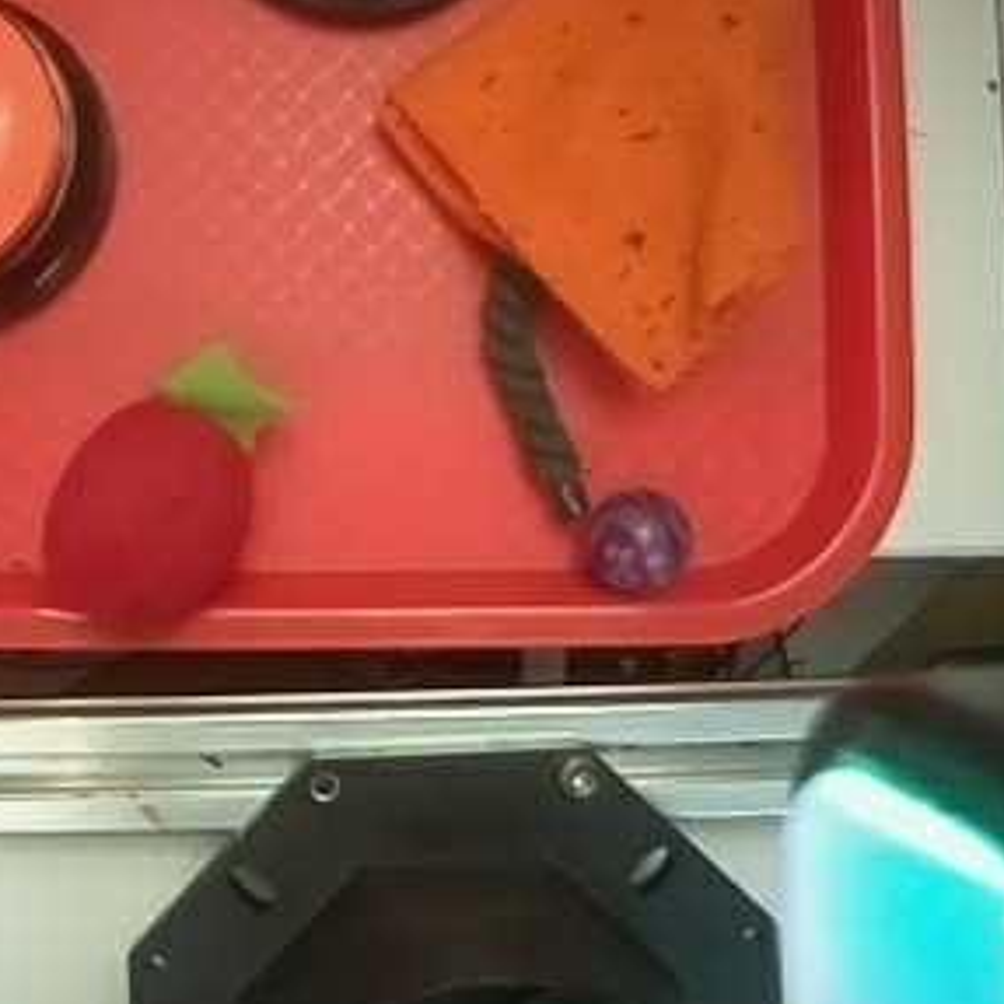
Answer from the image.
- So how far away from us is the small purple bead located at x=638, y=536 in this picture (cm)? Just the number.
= 28.1
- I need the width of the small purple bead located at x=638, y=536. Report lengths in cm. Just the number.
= 2.6
